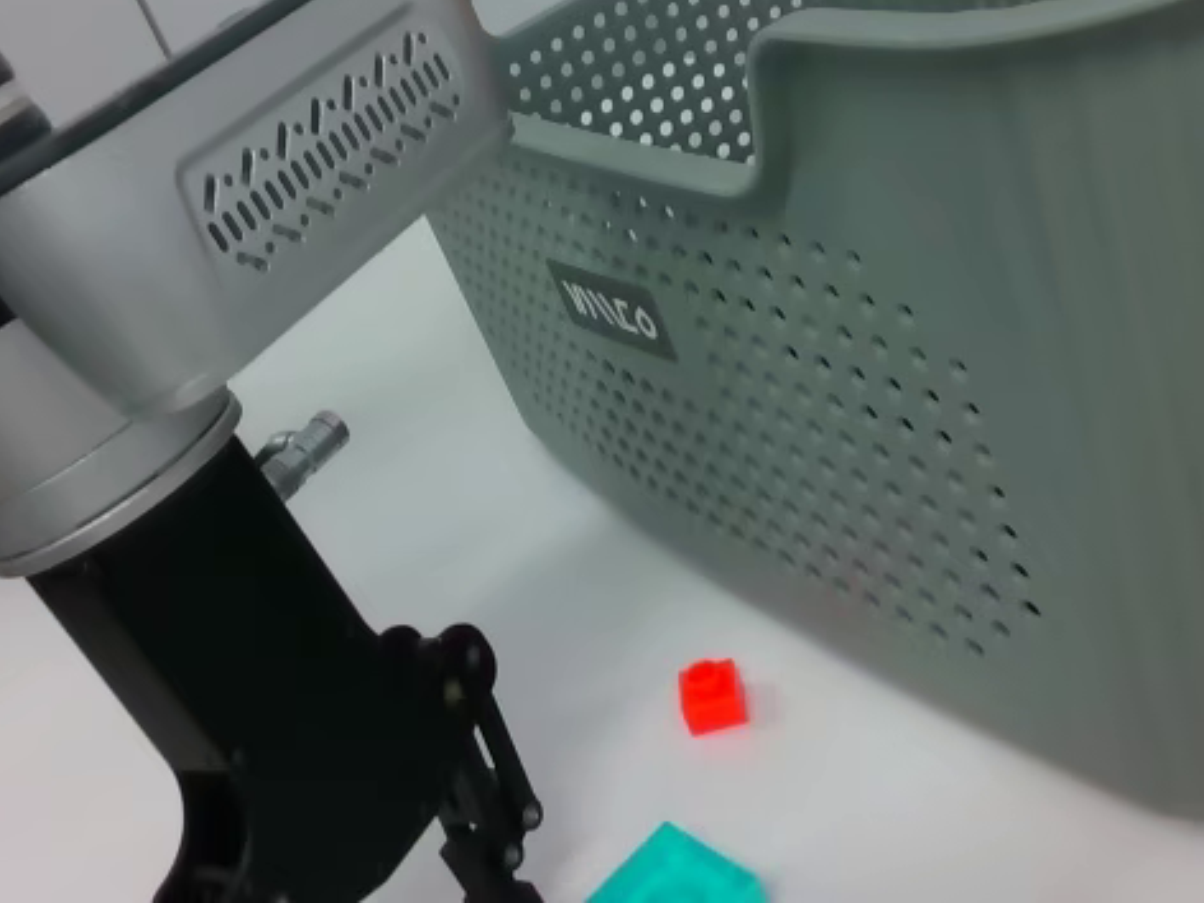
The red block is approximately 0.7 inches in width.
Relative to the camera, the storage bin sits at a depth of 11.2 inches.
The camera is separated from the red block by 16.0 inches.
